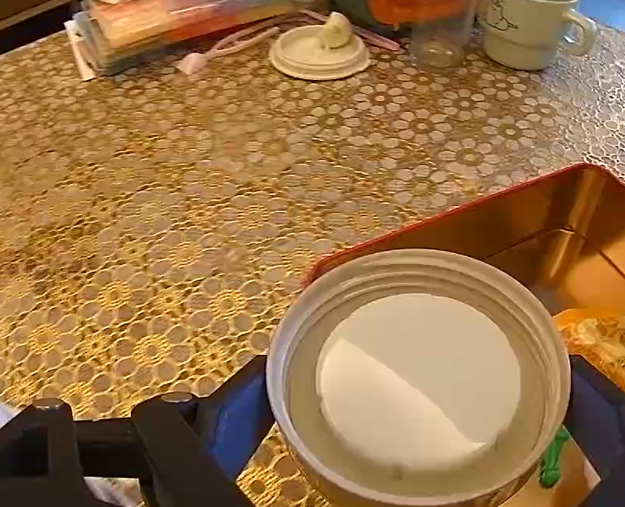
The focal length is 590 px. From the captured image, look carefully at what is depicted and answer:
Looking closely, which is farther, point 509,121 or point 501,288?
point 509,121

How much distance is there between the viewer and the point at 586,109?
0.440 m

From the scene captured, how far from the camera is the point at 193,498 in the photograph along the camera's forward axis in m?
0.071

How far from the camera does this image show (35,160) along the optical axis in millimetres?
404

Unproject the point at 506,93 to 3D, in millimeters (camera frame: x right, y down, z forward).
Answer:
(157, -131, 449)

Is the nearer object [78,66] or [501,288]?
[501,288]

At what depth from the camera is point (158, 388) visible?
0.283 meters

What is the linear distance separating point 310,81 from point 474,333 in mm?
361

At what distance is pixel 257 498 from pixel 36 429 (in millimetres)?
177

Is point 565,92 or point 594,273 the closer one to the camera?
point 594,273

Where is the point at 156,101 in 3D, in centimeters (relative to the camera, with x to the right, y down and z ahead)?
(-12.8, -11.9, 44.9)

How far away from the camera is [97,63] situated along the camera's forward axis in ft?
1.552

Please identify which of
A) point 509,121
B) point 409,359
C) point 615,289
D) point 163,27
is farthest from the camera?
point 163,27

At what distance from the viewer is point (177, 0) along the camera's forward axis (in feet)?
1.505

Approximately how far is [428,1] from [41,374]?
1.240 ft

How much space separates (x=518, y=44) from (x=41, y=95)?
416 millimetres

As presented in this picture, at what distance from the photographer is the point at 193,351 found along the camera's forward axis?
11.72 inches

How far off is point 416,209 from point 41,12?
1411 mm

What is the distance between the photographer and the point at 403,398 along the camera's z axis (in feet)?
0.434

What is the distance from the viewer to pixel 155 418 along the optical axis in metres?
0.097

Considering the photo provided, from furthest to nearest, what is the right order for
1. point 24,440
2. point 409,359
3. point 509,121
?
1. point 509,121
2. point 409,359
3. point 24,440

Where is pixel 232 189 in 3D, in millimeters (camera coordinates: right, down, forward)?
(-52, -41, 377)

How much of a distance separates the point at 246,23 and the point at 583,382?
483 millimetres
